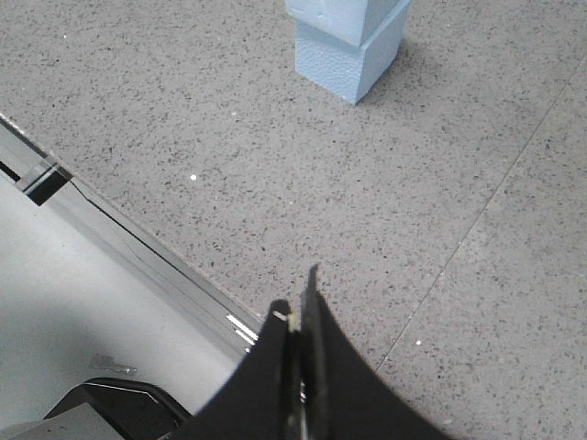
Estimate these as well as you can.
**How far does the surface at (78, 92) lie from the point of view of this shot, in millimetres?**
About 360 millimetres.

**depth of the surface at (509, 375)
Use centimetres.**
About 26.9 centimetres.

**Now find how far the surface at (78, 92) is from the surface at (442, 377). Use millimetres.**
About 334 millimetres.

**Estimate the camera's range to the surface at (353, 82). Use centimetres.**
About 33.7 centimetres.

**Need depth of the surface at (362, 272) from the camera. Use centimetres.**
About 29.6 centimetres.

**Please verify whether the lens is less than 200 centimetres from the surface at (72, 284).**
Yes.

